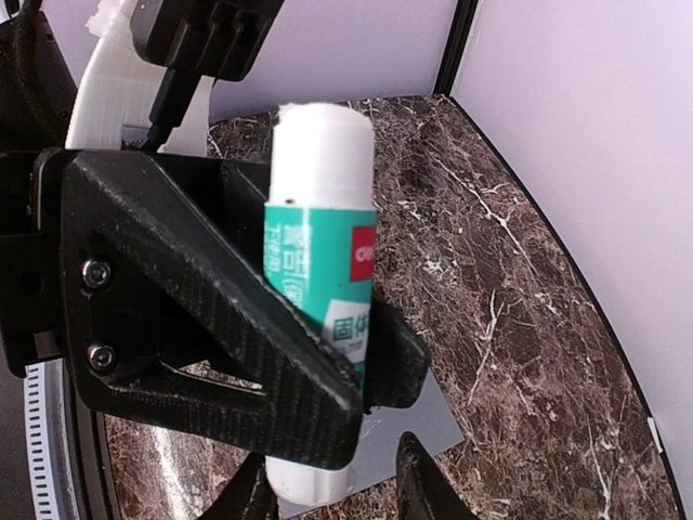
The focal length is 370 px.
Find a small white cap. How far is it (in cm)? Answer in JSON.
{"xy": [323, 146], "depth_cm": 5.6}
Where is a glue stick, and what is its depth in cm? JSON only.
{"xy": [318, 210], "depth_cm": 5.7}
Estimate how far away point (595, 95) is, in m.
0.43
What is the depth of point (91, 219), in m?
0.06
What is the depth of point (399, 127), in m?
0.67
